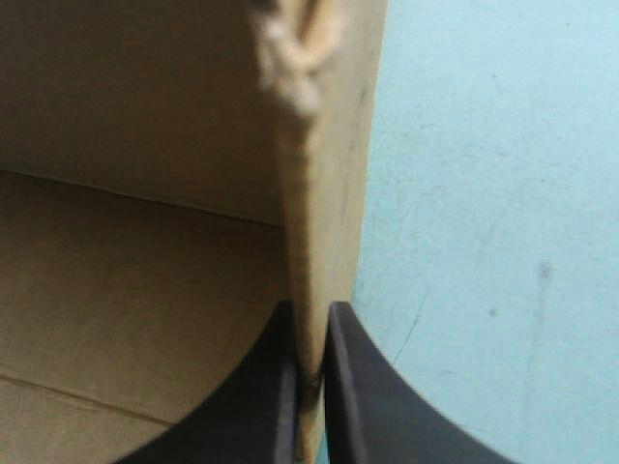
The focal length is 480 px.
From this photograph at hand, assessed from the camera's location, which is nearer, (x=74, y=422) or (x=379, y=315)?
(x=74, y=422)

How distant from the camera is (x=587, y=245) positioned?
9.95 inches

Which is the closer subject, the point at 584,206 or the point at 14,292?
the point at 14,292

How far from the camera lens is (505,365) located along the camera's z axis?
21.6 centimetres

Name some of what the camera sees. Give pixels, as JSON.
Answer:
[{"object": "side wall", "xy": [324, 145]}]

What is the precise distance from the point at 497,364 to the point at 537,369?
0.057 ft

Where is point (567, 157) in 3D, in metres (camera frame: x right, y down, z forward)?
(0.154, -0.031, 0.287)

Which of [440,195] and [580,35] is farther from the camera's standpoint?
[580,35]

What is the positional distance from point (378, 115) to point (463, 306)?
5.19 inches

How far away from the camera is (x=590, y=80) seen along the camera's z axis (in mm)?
325

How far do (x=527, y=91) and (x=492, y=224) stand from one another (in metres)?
0.11

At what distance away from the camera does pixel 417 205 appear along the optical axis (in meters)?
0.27

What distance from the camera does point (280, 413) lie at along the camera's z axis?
7.2cm

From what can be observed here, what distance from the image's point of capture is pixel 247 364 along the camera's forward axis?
0.09 meters

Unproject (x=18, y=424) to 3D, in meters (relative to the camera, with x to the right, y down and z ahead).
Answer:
(-0.117, 0.087, 0.194)

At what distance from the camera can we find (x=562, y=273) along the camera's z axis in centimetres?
24.3

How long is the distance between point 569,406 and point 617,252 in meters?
0.09

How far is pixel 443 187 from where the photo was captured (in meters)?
0.27
